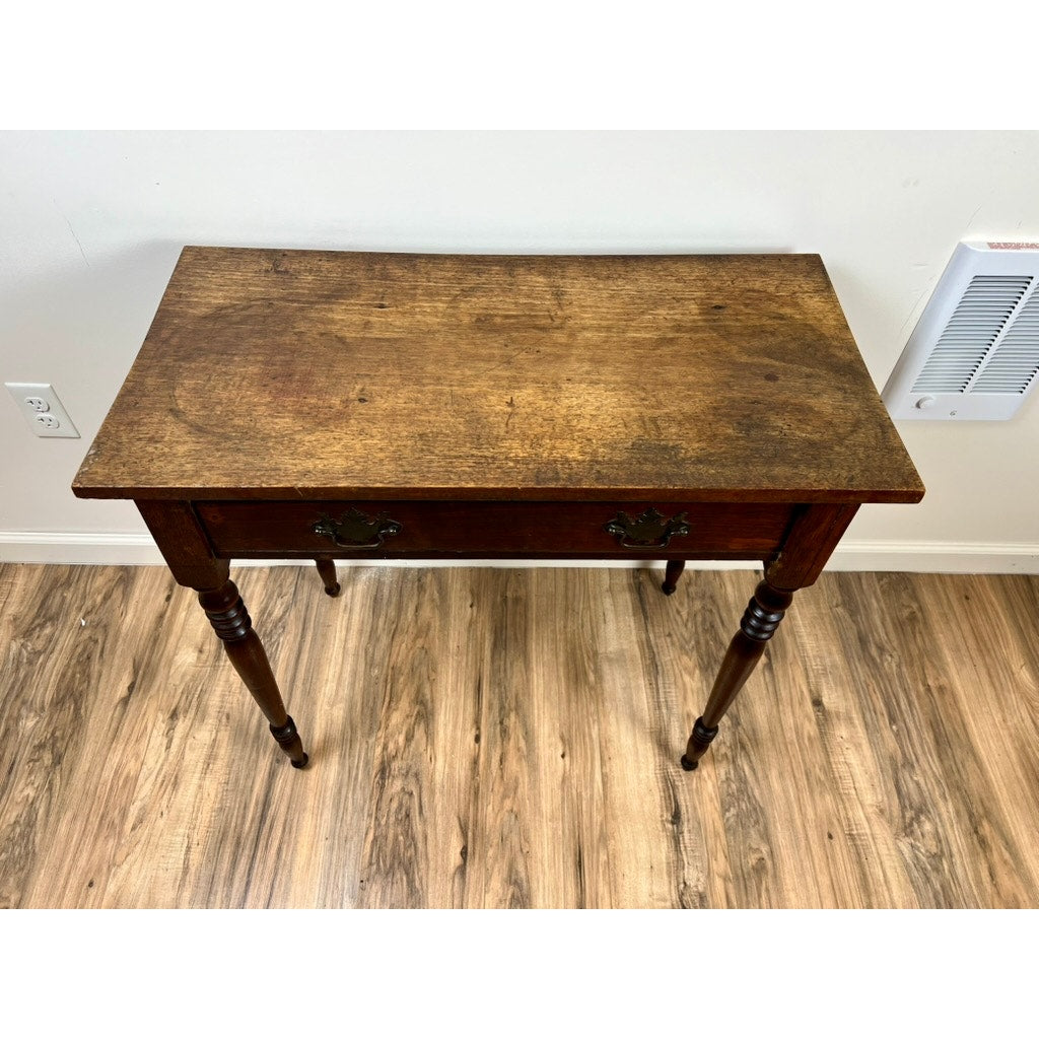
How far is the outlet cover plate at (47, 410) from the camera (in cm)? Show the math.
Edges: (5, 383), (79, 438)
Physical span ≈ 14.0 cm
Span in pixels = sqrt((79 - 5)^2 + (438 - 383)^2) = 92 px
Focal length ≈ 780 px
Depth = focal length * physical span / span in pixels = 780 * 14.0 / 92 = 118.7 cm
